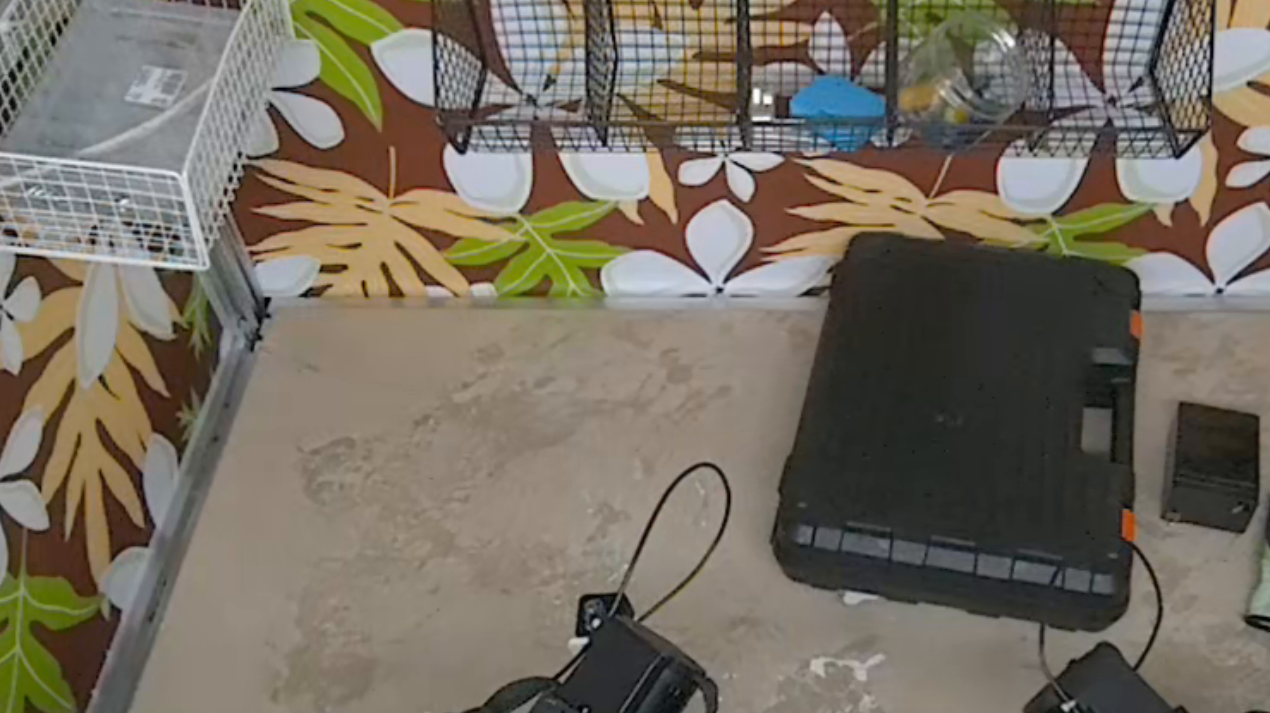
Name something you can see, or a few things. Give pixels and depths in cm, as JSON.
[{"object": "blue object in basket", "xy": [839, 109], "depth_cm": 96.2}, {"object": "black plastic tool case", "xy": [963, 437], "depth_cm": 103.0}, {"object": "black wire basket", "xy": [676, 14], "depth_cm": 97.7}, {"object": "small black box", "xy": [1215, 485], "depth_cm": 104.7}, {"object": "white wire basket", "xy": [102, 91], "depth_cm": 86.7}]
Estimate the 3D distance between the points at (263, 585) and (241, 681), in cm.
8.7
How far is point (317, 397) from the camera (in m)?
1.168
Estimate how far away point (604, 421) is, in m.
1.148
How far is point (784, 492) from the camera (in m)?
1.017
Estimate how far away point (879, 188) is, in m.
1.163
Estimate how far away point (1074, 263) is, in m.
1.224
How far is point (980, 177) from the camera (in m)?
1.158
